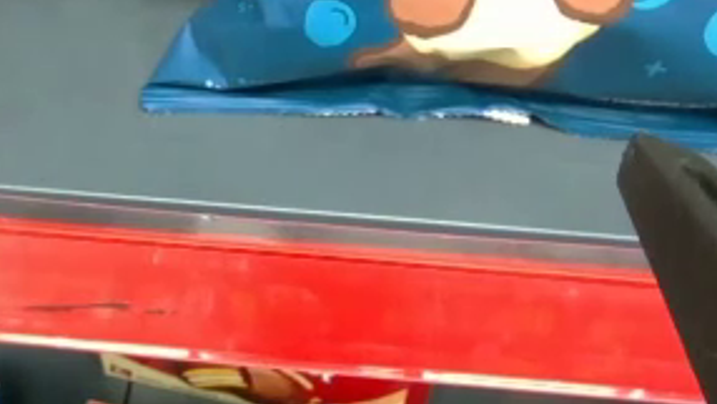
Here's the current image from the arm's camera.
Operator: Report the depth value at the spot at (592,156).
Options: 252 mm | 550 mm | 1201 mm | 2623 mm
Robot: 252 mm
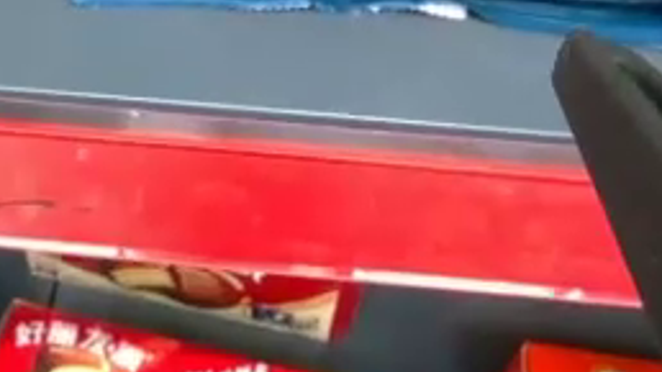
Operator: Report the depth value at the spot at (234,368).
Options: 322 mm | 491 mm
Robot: 491 mm
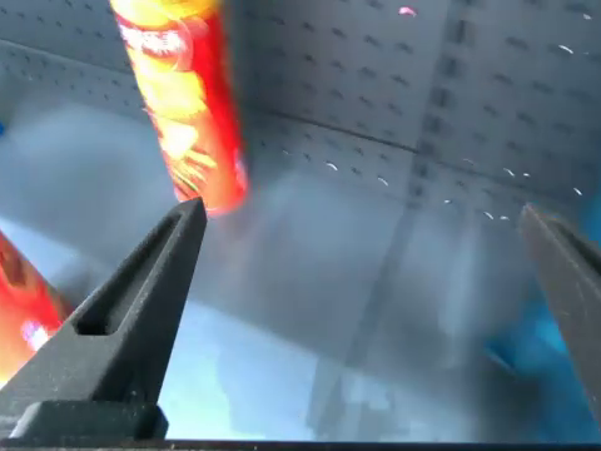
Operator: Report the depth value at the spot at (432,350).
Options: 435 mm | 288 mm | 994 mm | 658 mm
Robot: 288 mm
